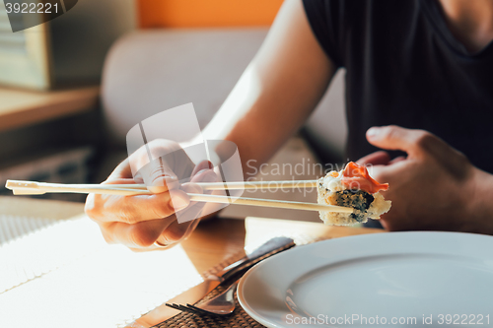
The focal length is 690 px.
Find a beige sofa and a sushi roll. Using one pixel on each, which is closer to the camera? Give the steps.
Beige sofa: at (207, 86), depth ≈ 115.2 cm
Sushi roll: at (352, 195), depth ≈ 45.5 cm
Compare the depths: 45.5 < 115.2
Answer: sushi roll
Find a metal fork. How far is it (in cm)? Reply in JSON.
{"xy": [213, 303], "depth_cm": 41.3}
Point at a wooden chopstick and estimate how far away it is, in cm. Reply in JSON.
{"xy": [144, 192], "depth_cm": 43.5}
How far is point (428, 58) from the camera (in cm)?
69.5
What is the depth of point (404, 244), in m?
0.464
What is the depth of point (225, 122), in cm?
66.0
